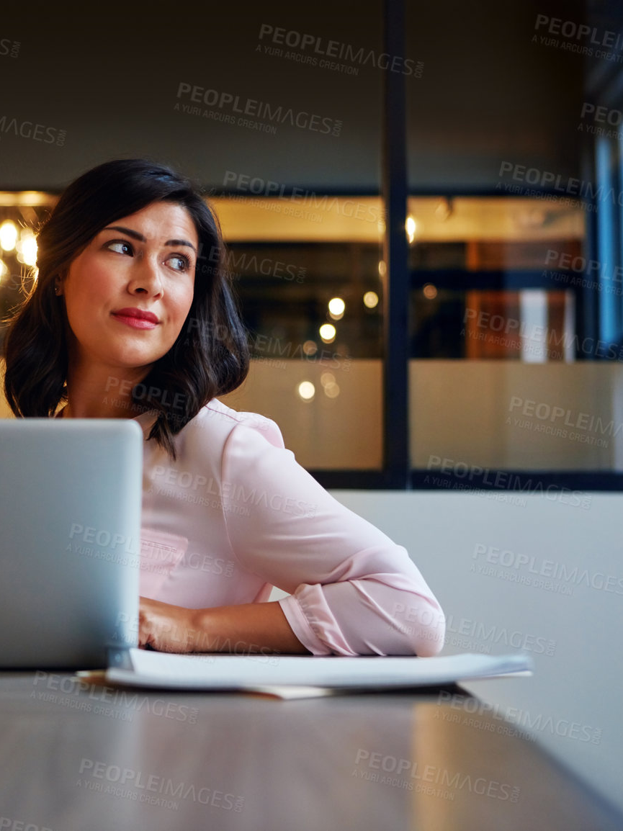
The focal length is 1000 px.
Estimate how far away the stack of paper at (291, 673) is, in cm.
82.0
